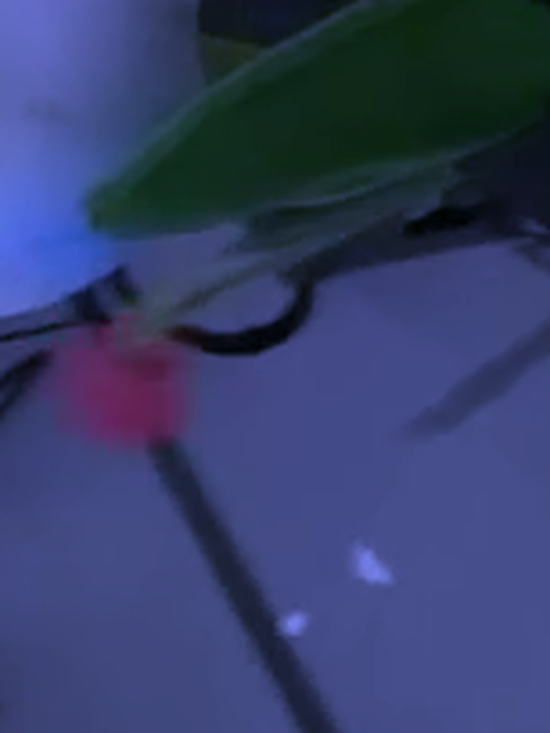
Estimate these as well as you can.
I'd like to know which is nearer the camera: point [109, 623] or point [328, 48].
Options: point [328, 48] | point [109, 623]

point [328, 48]

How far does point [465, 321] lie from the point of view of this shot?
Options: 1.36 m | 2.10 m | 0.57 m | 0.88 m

1.36 m

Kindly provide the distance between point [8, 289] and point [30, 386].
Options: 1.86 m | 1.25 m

1.86 m

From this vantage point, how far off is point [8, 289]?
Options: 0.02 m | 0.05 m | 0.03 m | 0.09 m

0.09 m

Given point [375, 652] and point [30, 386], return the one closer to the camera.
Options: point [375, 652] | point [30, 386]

point [375, 652]

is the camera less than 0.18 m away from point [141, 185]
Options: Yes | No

Yes

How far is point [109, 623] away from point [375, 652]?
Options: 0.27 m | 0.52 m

0.52 m

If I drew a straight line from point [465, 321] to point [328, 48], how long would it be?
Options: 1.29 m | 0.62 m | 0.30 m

1.29 m

